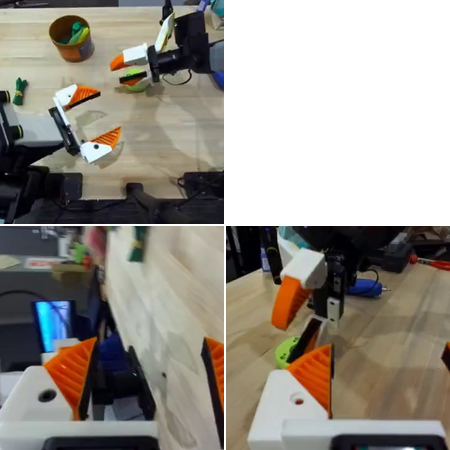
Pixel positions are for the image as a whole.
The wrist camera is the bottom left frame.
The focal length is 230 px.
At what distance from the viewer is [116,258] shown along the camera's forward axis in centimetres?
76.4

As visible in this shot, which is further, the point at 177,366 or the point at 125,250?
the point at 125,250

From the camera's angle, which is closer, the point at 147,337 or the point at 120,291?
the point at 147,337

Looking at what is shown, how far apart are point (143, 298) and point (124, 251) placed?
21.1 centimetres

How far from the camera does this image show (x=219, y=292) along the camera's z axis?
0.799ft

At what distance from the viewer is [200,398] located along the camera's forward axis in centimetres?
29.5

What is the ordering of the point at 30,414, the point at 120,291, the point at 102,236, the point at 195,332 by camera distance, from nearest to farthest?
the point at 30,414, the point at 195,332, the point at 120,291, the point at 102,236

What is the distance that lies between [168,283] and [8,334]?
1885 mm

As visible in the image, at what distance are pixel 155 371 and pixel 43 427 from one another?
0.346 m

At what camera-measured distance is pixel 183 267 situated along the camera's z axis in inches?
12.69

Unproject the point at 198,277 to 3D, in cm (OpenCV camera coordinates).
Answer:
(11.3, -8.0, 28.4)

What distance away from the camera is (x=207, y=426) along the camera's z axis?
0.928 ft

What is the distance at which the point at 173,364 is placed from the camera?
1.214 feet

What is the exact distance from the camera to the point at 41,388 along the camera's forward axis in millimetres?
156

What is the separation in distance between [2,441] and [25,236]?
3551 millimetres

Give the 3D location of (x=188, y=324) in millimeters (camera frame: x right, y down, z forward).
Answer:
(110, -19, 314)

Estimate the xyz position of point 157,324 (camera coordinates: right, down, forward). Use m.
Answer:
(0.088, -0.027, 0.430)

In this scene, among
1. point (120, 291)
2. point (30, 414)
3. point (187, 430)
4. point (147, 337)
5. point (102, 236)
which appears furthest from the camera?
point (102, 236)

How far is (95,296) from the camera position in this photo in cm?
112.9

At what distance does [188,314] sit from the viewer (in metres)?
0.313

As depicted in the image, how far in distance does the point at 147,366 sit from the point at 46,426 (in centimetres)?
39.0

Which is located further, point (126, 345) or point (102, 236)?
point (102, 236)

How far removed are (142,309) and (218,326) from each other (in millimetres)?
279
